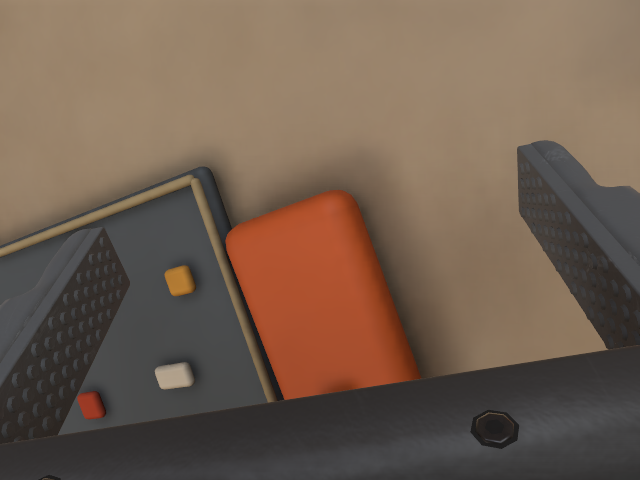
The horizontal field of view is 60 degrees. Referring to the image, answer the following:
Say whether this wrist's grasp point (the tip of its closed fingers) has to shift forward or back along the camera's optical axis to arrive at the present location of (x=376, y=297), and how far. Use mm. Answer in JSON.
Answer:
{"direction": "forward", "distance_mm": 39}

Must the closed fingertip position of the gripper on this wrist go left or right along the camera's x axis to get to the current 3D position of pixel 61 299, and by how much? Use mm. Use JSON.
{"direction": "left", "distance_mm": 56}

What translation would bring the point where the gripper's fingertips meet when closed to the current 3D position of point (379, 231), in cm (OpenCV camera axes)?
(2.4, 0.3, 5.0)

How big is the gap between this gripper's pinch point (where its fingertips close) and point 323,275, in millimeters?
45

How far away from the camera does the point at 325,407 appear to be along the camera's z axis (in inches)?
2.54

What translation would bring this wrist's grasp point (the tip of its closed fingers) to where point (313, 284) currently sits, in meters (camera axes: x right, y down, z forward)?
(0.000, 0.021, 0.044)

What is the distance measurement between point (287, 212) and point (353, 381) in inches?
2.54

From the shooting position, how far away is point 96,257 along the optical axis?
0.146 metres

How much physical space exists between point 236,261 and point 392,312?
0.199ft

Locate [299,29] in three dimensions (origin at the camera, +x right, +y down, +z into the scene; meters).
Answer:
(-0.007, -0.074, 0.198)

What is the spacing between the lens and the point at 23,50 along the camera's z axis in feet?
0.844

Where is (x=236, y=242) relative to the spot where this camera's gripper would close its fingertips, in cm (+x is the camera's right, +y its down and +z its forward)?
(-2.8, 0.7, 5.5)

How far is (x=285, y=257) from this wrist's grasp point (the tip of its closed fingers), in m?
0.049

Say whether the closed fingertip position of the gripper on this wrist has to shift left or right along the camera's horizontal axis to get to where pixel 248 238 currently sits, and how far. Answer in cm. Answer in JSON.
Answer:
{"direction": "left", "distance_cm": 2.4}

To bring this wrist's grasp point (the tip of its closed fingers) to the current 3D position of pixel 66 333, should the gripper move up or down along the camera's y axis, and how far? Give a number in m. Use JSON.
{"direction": "down", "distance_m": 0.027}

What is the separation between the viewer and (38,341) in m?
0.116

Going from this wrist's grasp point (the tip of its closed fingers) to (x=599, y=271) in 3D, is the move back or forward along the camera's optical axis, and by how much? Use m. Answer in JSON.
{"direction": "back", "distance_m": 0.050}

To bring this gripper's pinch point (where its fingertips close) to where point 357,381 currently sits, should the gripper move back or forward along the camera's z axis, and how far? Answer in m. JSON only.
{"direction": "forward", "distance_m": 0.046}

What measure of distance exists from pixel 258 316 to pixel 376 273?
49 millimetres

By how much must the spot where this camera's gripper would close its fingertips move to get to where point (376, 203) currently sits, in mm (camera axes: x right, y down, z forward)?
(23, -7, 48)
